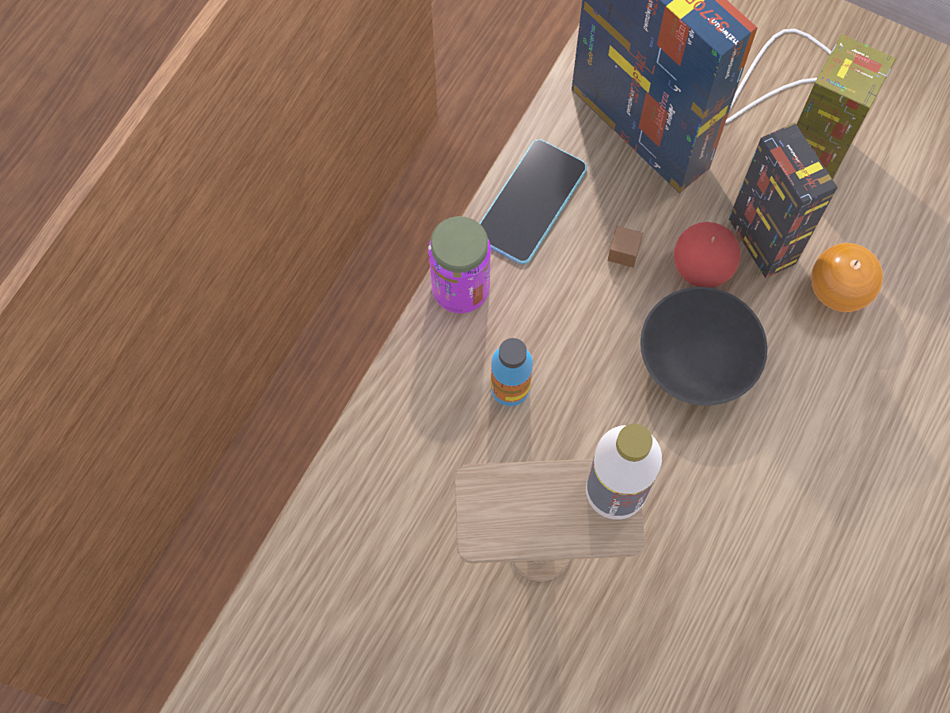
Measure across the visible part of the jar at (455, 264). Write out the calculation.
Actual size ≈ 6.5 cm
Endpoints: (430, 264), (489, 264)
Apparent size = 489 - 430 = 59 px
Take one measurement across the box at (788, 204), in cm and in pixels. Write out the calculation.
Actual size ≈ 9.9 cm
Endpoints: (744, 180), (819, 221)
Apparent size = √((819 - 744)² + (221 - 180)²) = 85 px
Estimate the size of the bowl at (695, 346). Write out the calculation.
Actual size ≈ 14.2 cm
Endpoints: (640, 346), (766, 346)
Apparent size = 766 - 640 = 126 px
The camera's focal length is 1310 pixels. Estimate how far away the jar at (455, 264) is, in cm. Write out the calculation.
Distance from the camera = focal length · actual size / apparent size = 1310 · 6.5 / 59 = 144.3 cm
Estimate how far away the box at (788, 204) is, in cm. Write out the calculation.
Distance from the camera = focal length · actual size / apparent size = 1310 · 9.9 / 85 = 152.6 cm
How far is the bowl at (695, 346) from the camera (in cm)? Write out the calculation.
Distance from the camera = focal length · actual size / apparent size = 1310 · 14.2 / 126 = 147.6 cm
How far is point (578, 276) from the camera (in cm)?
156.2
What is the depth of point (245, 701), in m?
1.391
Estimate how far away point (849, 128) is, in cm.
147.5
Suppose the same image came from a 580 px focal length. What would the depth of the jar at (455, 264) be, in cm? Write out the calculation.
Distance from the camera = focal length · actual size / apparent size = 580 · 6.5 / 59 = 63.9 cm
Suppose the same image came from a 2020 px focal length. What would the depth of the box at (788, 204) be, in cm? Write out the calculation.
Distance from the camera = focal length · actual size / apparent size = 2020 · 9.9 / 85 = 235.3 cm
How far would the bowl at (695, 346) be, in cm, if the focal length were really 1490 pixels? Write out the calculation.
Distance from the camera = focal length · actual size / apparent size = 1490 · 14.2 / 126 = 167.9 cm
